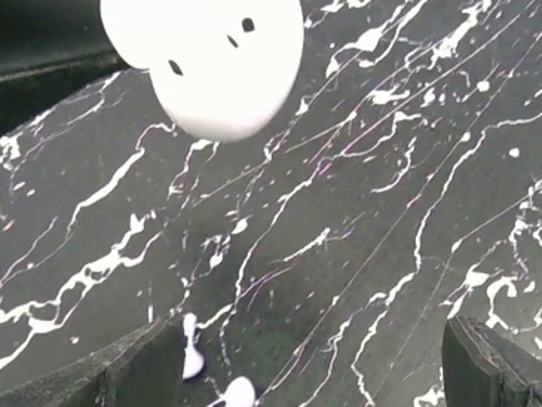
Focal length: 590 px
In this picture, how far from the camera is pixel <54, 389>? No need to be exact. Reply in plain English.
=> Its depth is about 9 centimeters.
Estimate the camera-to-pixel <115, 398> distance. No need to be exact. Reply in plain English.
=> About 10 centimeters from the camera.
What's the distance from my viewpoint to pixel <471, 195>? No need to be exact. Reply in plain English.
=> 28 centimeters or so.
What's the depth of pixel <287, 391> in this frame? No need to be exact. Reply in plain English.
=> Somewhere near 26 centimeters.
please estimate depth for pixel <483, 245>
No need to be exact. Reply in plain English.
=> I'd say 27 centimeters.
